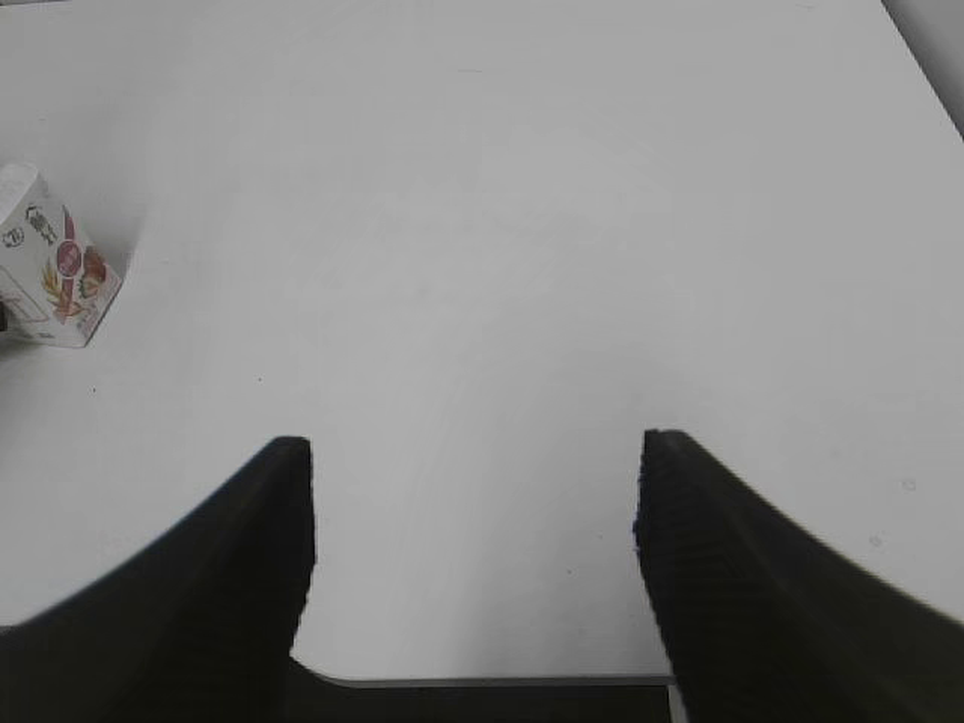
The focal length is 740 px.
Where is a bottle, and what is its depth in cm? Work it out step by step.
Pixel: (53, 277)
Edge pixels: (61, 201), (61, 347)
Size in pixels = 347 - 201 = 146 px
True size ≈ 8.1 cm
Depth = focal length · true size / size in pixels = 740 · 8.1 / 146 = 41.1 cm
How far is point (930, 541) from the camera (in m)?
0.325
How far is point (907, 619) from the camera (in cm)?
7.0
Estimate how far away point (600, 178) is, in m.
0.475
